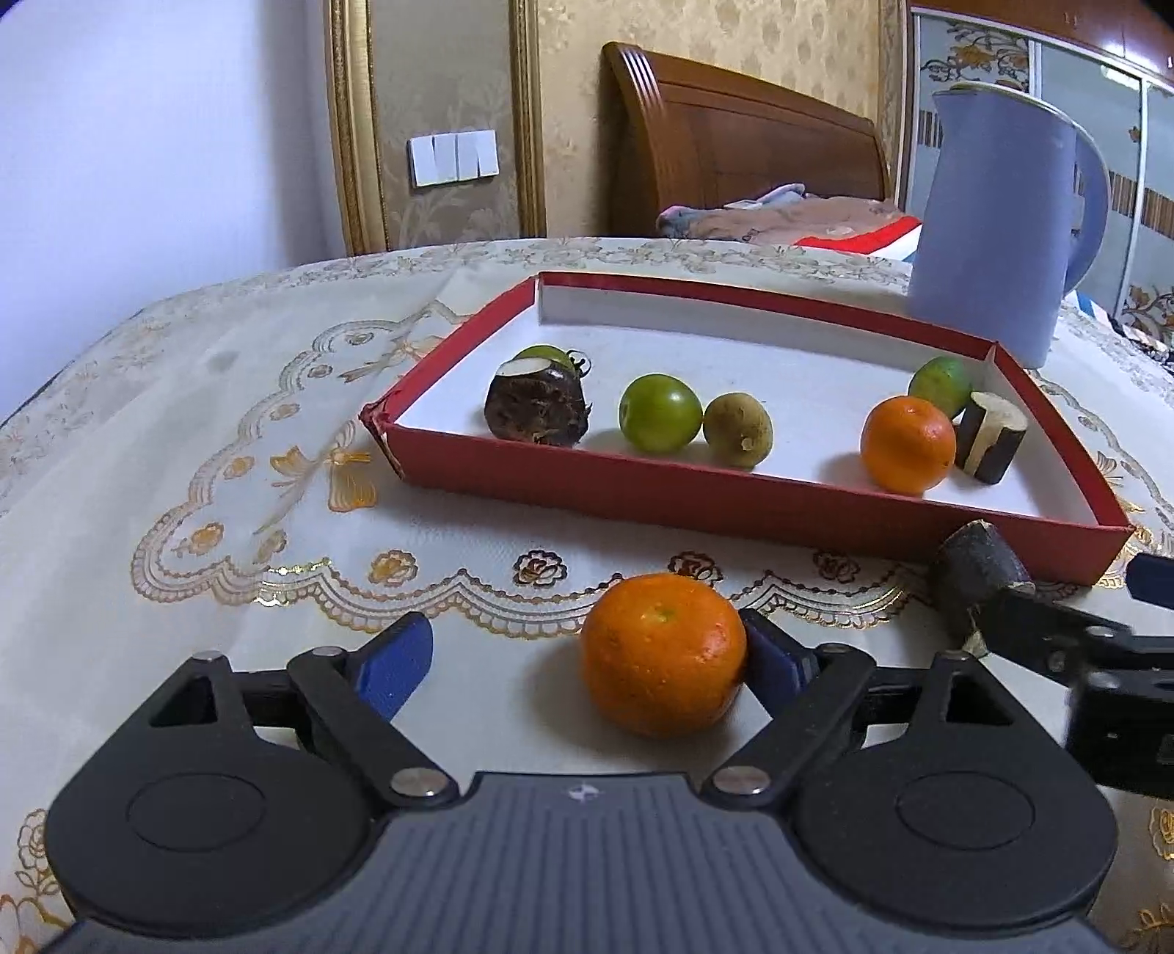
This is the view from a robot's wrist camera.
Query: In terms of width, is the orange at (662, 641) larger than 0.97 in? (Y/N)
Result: Y
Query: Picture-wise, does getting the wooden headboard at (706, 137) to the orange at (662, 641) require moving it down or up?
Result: down
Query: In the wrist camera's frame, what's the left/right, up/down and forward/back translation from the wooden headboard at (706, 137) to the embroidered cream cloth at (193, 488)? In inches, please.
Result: 19.8 to the left, 34.1 down, 35.9 back
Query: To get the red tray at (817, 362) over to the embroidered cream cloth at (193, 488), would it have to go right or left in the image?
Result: left
